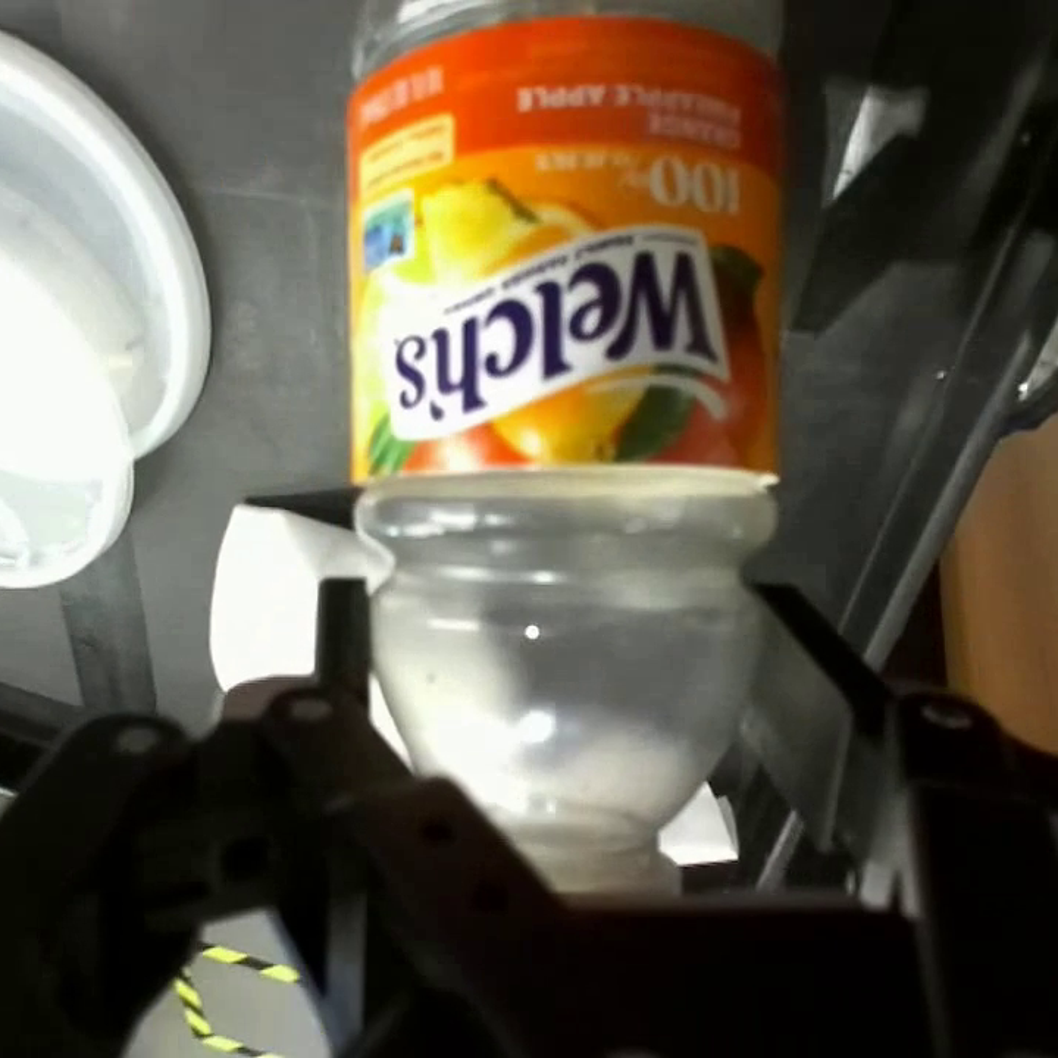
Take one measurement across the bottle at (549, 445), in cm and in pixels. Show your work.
Actual size: about 5.8 cm
Edges: (351, 445), (776, 445)
Size in pixels = 776 - 351 = 425 px
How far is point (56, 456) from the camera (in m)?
0.303
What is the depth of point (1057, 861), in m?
0.092
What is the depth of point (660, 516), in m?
0.138
